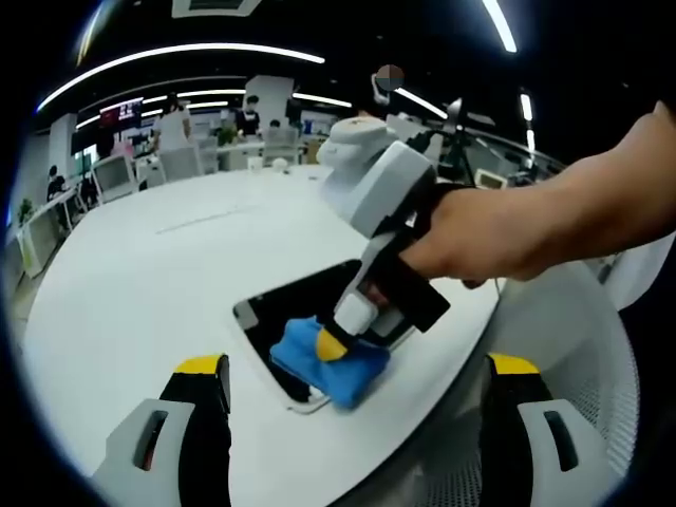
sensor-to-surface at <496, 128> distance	3.392 metres
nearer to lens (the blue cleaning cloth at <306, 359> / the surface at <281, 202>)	the blue cleaning cloth at <306, 359>
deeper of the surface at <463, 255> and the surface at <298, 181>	the surface at <298, 181>
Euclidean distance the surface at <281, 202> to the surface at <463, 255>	0.607 metres
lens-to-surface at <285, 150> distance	2.863 metres
